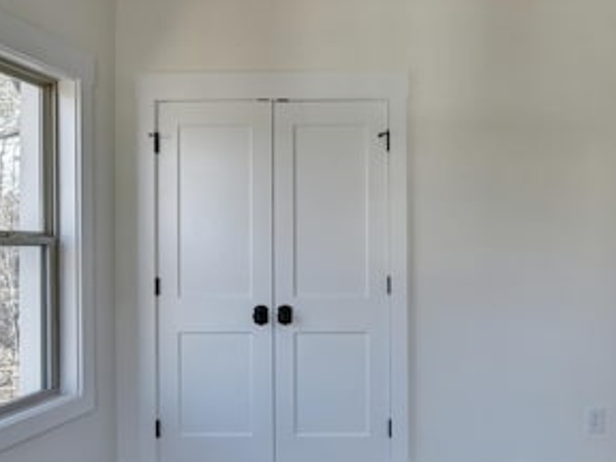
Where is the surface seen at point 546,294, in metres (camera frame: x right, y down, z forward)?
(1.21, 0.32, 3.07)

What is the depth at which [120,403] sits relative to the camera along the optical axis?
3.54 m

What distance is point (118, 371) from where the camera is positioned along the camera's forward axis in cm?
354

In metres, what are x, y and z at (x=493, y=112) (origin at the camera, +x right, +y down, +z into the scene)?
(0.95, -0.61, 3.15)

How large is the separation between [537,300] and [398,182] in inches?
36.5

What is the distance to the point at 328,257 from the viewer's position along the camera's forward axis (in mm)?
3309

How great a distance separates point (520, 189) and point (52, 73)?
7.28 ft

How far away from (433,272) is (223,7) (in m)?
1.73

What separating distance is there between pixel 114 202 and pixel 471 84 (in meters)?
1.93

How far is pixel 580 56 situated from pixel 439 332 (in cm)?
158

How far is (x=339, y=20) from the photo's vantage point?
10.9ft

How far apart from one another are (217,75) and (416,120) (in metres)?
1.04

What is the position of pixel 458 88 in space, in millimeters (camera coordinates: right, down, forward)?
(775, -726, 3189)

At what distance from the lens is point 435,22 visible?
3223 millimetres

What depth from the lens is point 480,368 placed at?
3.14m

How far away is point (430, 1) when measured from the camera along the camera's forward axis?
3228 millimetres

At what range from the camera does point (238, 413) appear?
340cm

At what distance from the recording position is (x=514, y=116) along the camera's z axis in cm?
312
